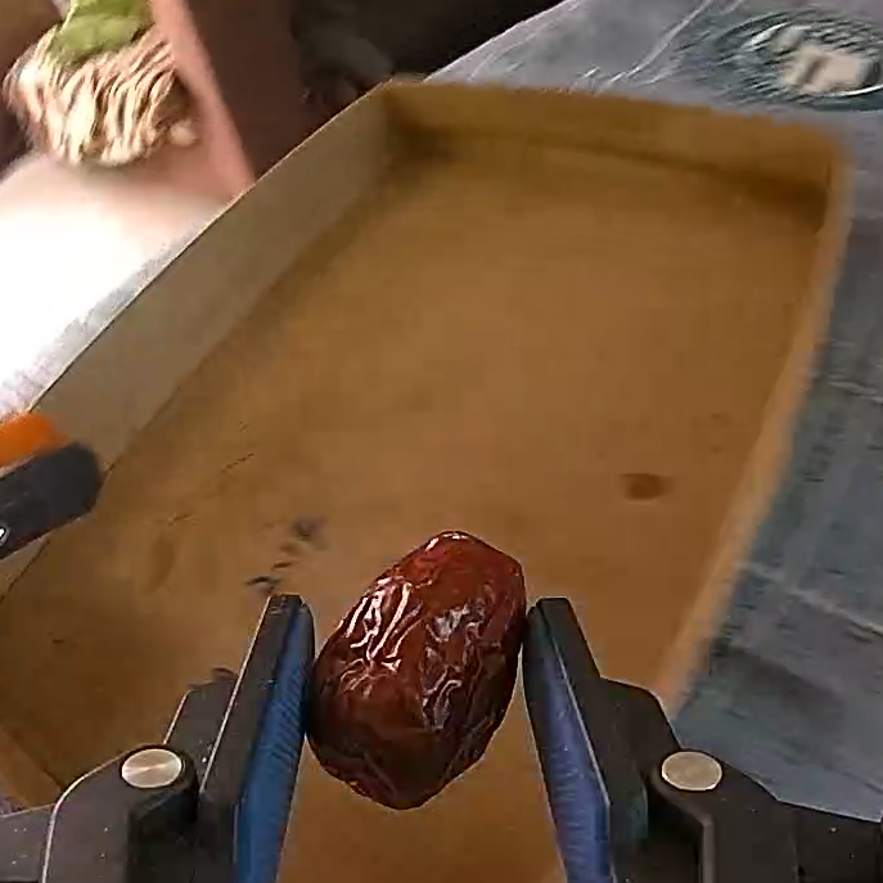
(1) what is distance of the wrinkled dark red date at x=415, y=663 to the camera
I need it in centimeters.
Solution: 10.3 cm
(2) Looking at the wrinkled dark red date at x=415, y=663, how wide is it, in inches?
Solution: 1.1 in
